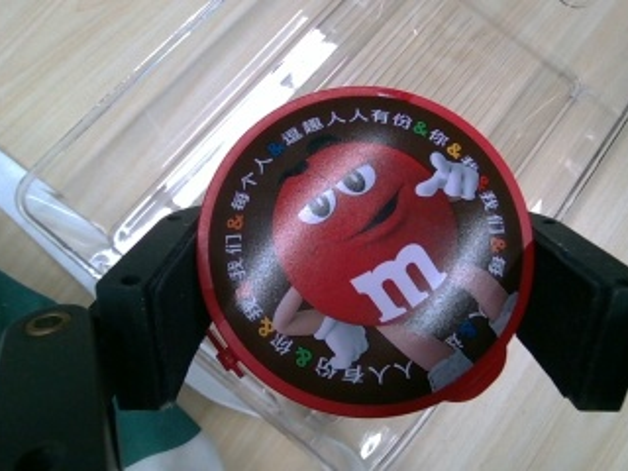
Query: Say the depth of the surface at 230,336. In centimetres, please. Roughly is fine. Say it as you would aloud.
Result: eight centimetres
Query: what is distance of the surface at 291,234 to the camera
In centimetres, please. Roughly is fine. Say it as you would aloud.
Result: eight centimetres
Query: distance the surface at 554,65 and the surface at 291,234
In centimetres, please. Roughly is fine. Say it as you would aloud.
Result: twenty-six centimetres
Query: Depth-wise, how much farther is the surface at 554,65 than the surface at 479,399? In centimetres, please. Roughly is fine. Say it as you would aloud.
Result: four centimetres
Query: How much is the distance from the surface at 230,336 to the surface at 356,356? In centimetres, please. Roughly is fine. Say it as you would aloud.
Result: two centimetres
Query: Let me know the depth of the surface at 393,256. In centimetres, please. Roughly is fine. Say it as you would aloud.
Result: eight centimetres
Query: what is distance between the surface at 393,256 and the surface at 479,399
In centimetres, please. Roughly is fine. Say it as you would aloud.
Result: eighteen centimetres
Query: Along the viewing direction, how far away is the surface at 356,356? In centimetres, please. Roughly is fine. Say it as you would aloud.
Result: seven centimetres
